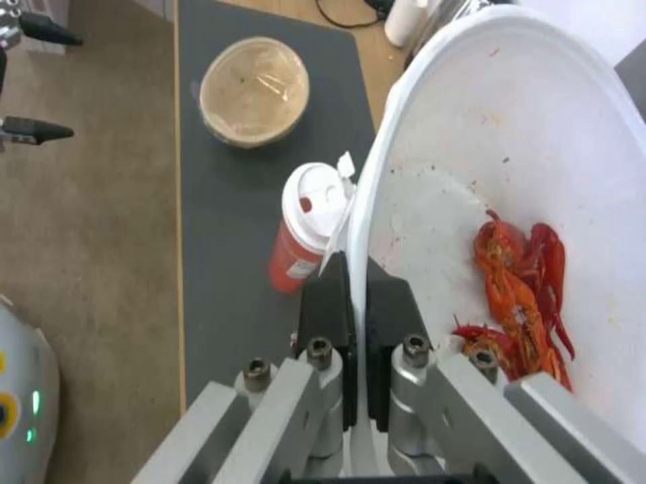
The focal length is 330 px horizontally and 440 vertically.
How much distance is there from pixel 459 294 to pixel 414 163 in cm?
7.4

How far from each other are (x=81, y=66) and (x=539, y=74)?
1.73 meters

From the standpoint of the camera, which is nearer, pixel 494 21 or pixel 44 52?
pixel 494 21

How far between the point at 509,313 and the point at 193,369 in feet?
1.31

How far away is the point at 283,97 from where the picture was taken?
2.012 ft

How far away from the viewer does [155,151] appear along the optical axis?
1.38 meters

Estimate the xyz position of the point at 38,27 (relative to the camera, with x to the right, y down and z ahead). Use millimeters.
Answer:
(-357, -203, 405)

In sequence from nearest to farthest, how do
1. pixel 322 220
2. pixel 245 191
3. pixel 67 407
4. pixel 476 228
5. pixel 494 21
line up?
pixel 494 21
pixel 476 228
pixel 322 220
pixel 245 191
pixel 67 407

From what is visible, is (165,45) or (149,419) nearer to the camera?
(149,419)

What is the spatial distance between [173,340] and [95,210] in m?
0.48

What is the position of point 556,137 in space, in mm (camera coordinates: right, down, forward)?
(148, -51, 206)

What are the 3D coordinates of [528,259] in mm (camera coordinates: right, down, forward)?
(143, 8, 226)

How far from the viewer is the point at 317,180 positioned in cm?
38.9

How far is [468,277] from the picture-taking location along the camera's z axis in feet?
0.73

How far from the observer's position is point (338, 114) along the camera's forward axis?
27.88 inches

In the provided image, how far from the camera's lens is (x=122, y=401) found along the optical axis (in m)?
1.08

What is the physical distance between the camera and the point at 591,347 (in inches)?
8.37

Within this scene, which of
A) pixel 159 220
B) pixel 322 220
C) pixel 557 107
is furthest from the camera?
pixel 159 220

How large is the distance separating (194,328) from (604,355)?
1.493ft

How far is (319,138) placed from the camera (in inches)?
26.33

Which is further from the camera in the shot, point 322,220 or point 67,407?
point 67,407

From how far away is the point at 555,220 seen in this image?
0.23 meters

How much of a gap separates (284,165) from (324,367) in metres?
0.55
